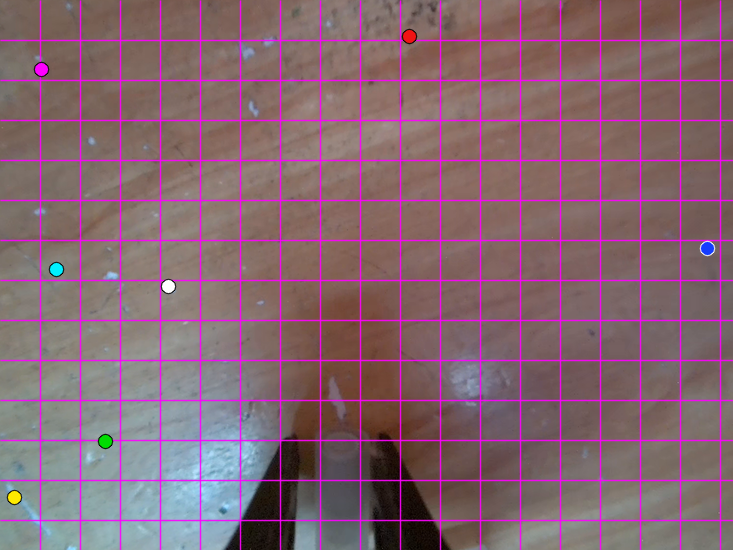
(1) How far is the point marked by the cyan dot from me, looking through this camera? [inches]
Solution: The point marked by the cyan dot sits about 3.5 in away.
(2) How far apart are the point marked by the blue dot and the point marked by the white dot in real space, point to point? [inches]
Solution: 6.0 in
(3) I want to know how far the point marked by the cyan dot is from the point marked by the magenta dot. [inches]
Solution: Around 2.1 in, point to point.
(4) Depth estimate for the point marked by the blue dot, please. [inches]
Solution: 3.9 in or so.
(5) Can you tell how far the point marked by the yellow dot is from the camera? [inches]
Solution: Estimated at 3.7 in.
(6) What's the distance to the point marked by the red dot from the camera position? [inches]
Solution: About 3.5 in.
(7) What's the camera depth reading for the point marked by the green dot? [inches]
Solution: Close to 3.7 in.
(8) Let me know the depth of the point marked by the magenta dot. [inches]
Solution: 3.2 in from the camera.
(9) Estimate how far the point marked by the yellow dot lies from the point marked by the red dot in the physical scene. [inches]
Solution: approx 7.0 in
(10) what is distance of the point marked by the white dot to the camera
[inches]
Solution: Looks like 3.6 in.
